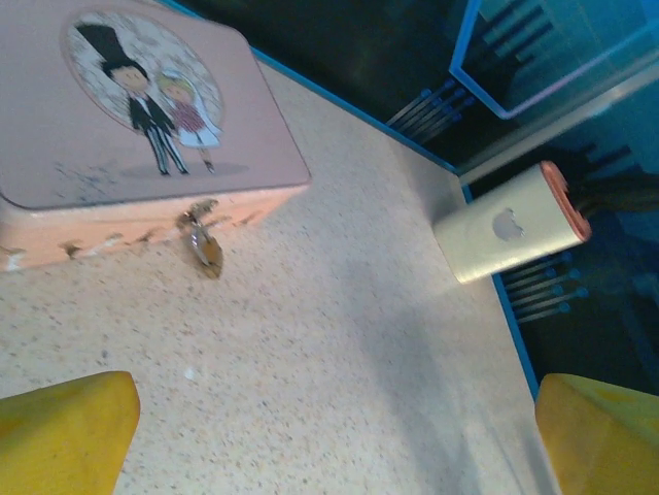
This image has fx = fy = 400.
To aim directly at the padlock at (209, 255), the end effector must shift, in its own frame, down.
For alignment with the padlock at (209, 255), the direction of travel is left.
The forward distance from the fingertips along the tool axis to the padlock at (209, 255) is 9.2 inches.
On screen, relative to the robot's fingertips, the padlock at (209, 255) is higher.
